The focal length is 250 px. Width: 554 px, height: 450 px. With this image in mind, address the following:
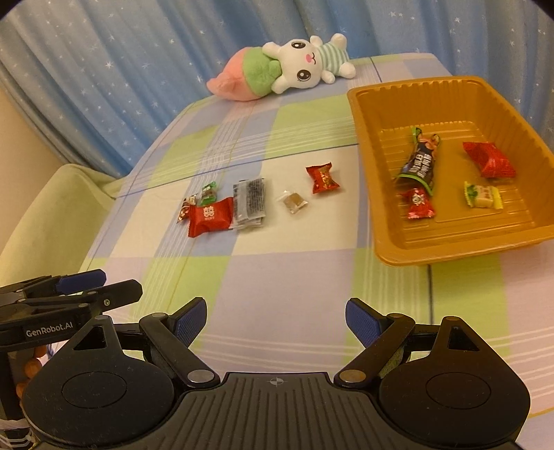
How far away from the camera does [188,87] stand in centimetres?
78.8

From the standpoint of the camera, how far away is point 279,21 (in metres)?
0.52

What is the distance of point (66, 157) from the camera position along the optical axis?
1.14 meters

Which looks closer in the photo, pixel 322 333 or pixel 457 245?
pixel 457 245

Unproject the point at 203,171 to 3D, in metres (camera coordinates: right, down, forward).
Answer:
(-0.133, -0.126, 0.458)

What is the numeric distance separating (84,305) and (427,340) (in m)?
0.19

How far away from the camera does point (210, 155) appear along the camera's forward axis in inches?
18.95

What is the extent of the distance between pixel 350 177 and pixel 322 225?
7.9 centimetres

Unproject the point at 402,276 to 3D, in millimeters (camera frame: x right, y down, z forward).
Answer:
(116, 33, 216)

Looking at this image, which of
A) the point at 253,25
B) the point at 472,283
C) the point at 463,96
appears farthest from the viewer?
the point at 253,25

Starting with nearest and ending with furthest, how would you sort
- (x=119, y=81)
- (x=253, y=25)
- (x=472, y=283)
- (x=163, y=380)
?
(x=163, y=380) → (x=472, y=283) → (x=253, y=25) → (x=119, y=81)

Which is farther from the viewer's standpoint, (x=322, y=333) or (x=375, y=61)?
(x=375, y=61)

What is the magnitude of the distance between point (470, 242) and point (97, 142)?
1.54m

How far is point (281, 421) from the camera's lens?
43mm

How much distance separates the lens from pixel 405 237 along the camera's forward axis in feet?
0.77

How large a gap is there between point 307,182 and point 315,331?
0.636ft

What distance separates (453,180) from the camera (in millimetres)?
244

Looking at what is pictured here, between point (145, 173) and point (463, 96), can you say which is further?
point (145, 173)

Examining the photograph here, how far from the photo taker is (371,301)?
0.22 metres

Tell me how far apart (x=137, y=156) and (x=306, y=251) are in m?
1.23

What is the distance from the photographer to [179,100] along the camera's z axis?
0.85 meters

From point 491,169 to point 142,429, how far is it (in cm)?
32.8

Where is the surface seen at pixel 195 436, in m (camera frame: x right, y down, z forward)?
(-0.015, 0.037, 0.037)
